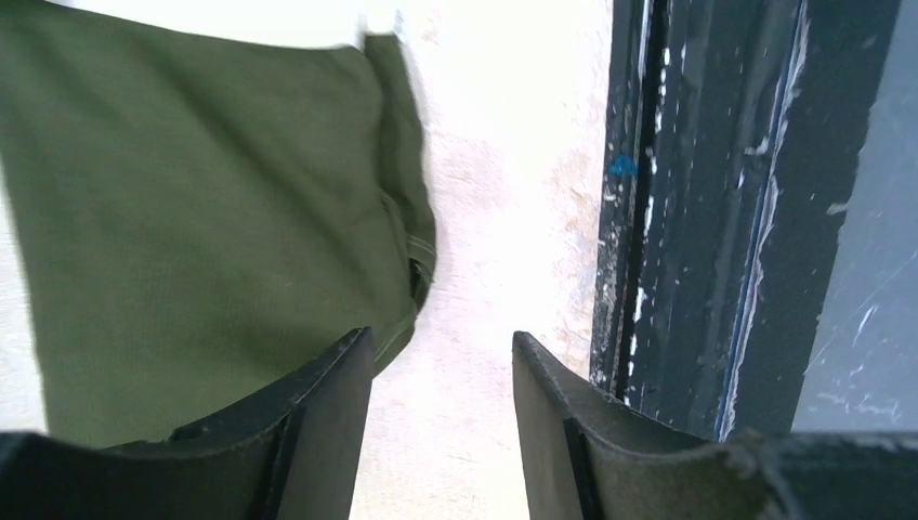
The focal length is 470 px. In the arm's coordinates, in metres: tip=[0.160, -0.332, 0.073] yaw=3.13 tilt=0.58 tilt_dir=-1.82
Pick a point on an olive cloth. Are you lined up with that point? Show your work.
Olive cloth: at (211, 156)
Going straight down, the gripper lands at: (424, 274)
Error right in the picture ≈ -0.083 m
Error up in the picture ≈ 0.053 m
Picture right, in the arm's axes = (cos(yaw), sin(yaw)) = (cos(3.13), sin(3.13)) = (-1.000, 0.012)
Picture up, in the arm's axes = (-sin(yaw), cos(yaw)) = (-0.012, -1.000)
Move = error right * picture right + error up * picture up = -0.083 * (-1.000, 0.012) + 0.053 * (-0.012, -1.000) = (0.082, -0.054) m
Goal = tip + move = (0.160, -0.332) + (0.082, -0.054) = (0.242, -0.386) m
Distance to move = sqrt(0.082^2 + (-0.054)^2) = 0.098 m
Lined up (within 0.02 m)? 0.098 >= 0.02, so no
